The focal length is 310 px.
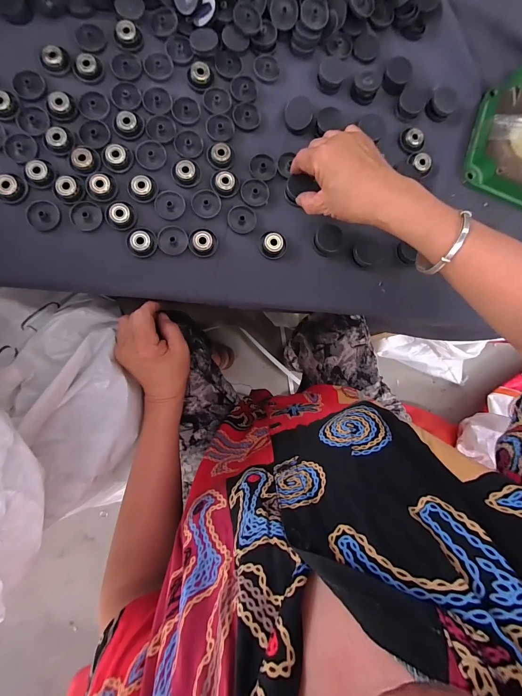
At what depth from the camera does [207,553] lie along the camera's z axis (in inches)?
9.78

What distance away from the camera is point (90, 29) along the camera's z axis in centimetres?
36.1

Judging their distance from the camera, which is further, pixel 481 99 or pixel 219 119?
pixel 481 99

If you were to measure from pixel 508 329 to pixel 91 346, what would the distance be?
0.46 meters

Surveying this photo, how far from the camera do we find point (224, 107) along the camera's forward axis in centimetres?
37.8

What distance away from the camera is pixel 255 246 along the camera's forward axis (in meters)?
0.37

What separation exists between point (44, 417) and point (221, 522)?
217 mm

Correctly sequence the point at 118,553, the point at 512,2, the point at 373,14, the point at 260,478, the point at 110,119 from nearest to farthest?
1. the point at 260,478
2. the point at 118,553
3. the point at 110,119
4. the point at 373,14
5. the point at 512,2

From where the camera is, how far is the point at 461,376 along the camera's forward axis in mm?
910

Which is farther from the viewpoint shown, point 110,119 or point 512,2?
point 512,2

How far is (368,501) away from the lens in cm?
21.5

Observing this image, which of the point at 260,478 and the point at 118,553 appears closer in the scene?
the point at 260,478

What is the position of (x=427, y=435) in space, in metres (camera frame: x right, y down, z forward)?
(0.150, 0.079, 0.278)

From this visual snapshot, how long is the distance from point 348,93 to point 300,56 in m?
0.08

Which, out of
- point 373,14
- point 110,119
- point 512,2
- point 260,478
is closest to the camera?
point 260,478

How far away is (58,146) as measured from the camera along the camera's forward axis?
1.135 ft

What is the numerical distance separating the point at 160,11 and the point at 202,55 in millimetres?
71

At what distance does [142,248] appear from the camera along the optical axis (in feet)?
1.14

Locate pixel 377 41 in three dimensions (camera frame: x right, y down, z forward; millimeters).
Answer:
(150, -396, 399)

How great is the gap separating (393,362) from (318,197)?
691 millimetres

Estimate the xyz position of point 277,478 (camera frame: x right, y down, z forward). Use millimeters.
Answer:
(15, 119, 281)

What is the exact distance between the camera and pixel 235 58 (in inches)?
15.01

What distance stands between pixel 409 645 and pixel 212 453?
0.27 meters
